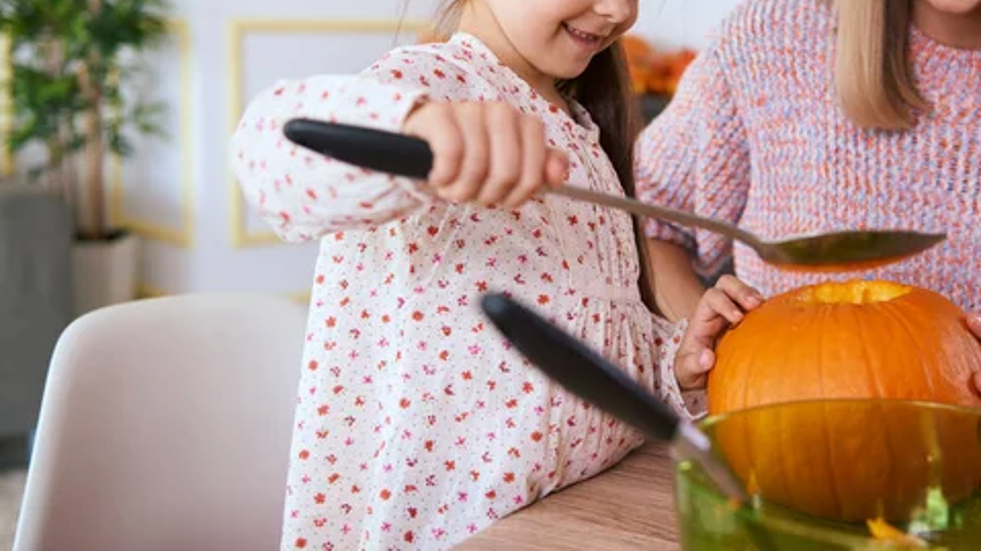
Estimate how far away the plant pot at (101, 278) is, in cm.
428.9
